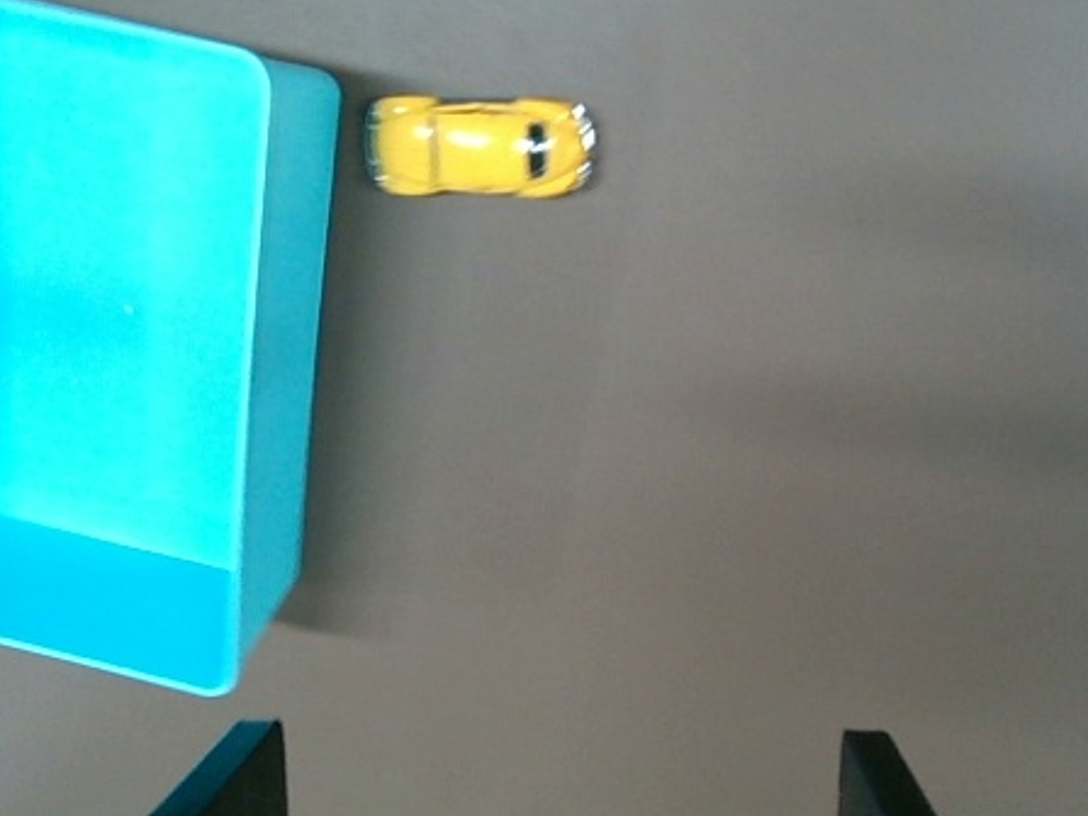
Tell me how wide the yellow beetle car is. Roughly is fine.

~43 mm

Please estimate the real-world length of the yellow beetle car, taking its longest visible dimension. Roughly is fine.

~116 mm

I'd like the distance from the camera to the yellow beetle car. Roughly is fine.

~470 mm

